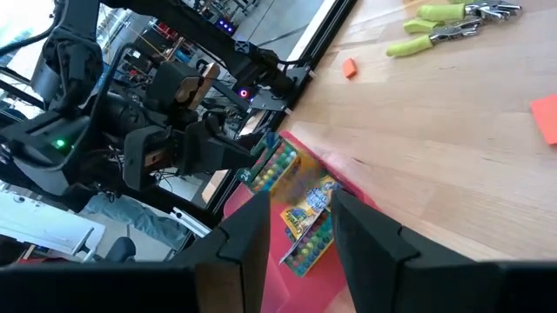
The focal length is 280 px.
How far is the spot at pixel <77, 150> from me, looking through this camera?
approx. 27 centimetres
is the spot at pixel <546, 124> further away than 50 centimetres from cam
no
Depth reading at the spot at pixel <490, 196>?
approx. 27 centimetres
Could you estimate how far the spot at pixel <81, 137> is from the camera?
approx. 28 centimetres
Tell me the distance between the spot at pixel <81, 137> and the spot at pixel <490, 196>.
approx. 40 centimetres
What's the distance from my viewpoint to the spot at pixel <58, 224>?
approx. 303 centimetres
